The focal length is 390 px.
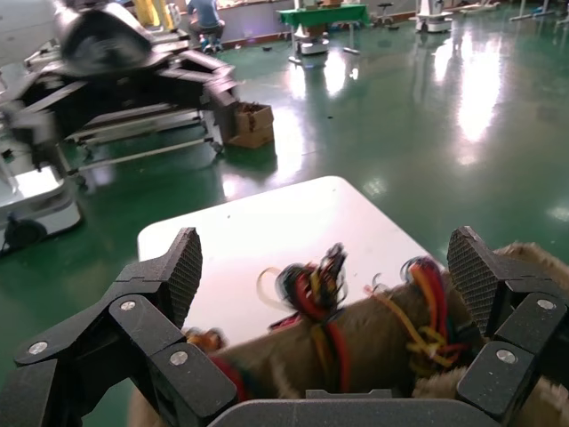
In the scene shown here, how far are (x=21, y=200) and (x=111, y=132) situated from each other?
1.66m

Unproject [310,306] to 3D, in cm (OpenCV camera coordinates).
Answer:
(2.2, 7.7, 32.0)

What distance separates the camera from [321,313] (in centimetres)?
32.5

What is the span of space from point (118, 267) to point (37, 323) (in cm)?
43.3

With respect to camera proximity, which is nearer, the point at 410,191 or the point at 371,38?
the point at 410,191

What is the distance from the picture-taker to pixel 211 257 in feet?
2.91

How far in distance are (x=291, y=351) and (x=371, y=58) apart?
17.885ft

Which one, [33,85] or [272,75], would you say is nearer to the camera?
[33,85]

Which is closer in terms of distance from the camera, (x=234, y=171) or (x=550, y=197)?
(x=550, y=197)

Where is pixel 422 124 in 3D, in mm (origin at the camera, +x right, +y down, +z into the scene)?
(1156, -746, 3198)

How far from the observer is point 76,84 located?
0.26 metres

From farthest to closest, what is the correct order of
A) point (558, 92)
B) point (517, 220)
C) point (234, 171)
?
point (558, 92)
point (234, 171)
point (517, 220)

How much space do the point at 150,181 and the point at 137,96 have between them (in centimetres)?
271.3

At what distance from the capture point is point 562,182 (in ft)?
7.45

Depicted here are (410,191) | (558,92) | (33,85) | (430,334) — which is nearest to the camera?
(33,85)

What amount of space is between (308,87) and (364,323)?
4.29 m

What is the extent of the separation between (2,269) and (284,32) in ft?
19.47

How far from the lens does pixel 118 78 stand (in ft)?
0.88

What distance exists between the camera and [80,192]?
282.0 centimetres

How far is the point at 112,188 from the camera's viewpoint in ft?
9.25

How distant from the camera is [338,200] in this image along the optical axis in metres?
1.03

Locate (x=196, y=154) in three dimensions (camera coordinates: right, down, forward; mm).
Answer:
(-704, -477, 3162)

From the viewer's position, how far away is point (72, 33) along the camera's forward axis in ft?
0.95
